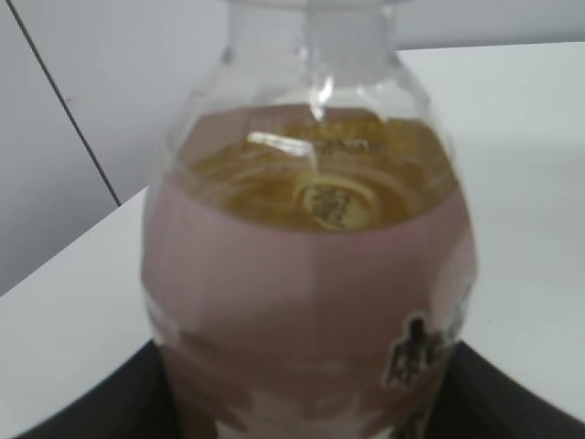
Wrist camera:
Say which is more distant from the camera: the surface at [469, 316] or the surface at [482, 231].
the surface at [482, 231]
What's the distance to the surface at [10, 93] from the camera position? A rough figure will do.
approximately 44 cm
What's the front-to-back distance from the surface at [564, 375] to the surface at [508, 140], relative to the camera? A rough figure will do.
approximately 18 cm
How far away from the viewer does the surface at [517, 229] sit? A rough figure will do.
approximately 31 cm
